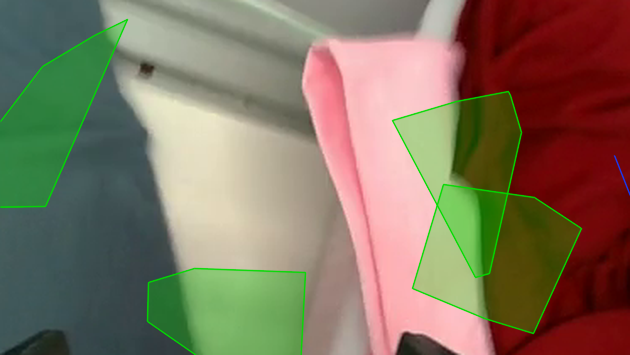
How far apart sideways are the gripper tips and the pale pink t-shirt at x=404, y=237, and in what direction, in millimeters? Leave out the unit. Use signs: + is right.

56

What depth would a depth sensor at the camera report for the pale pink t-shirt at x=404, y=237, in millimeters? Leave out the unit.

215

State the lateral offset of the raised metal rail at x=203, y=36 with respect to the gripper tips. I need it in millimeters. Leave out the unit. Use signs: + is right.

-14

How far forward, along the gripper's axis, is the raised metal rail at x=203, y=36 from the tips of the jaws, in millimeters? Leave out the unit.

210

